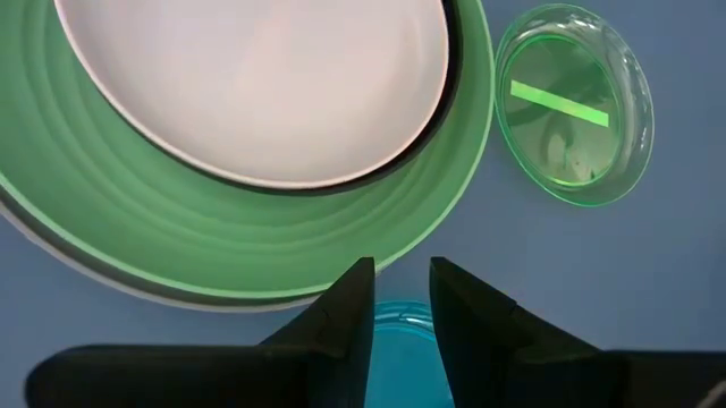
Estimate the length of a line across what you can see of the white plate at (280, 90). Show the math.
Real size ≈ 15.8 cm
Edges: (104, 94), (440, 94)
Size in the image = 440 − 104 = 336 px
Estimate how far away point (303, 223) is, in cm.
20.2
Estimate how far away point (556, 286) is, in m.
0.274
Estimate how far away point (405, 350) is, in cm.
21.8
